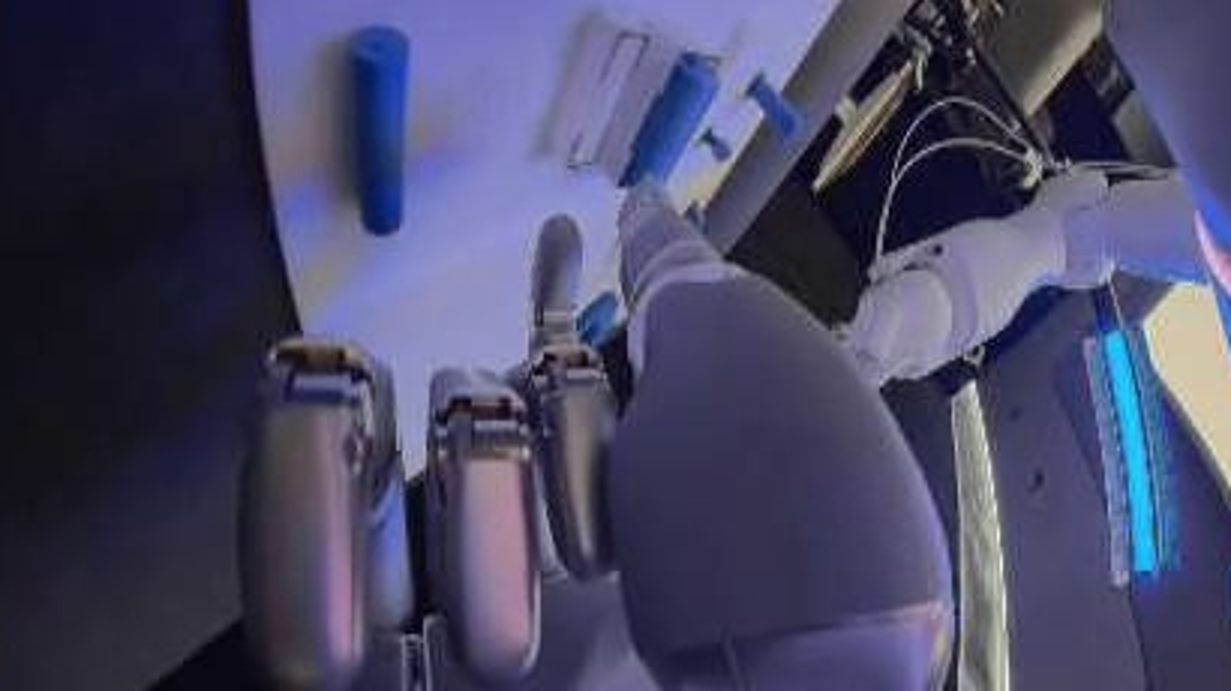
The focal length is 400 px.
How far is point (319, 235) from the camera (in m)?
0.105
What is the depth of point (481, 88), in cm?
11.9
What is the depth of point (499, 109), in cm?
13.2
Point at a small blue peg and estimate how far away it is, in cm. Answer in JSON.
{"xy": [376, 127], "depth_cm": 8.4}
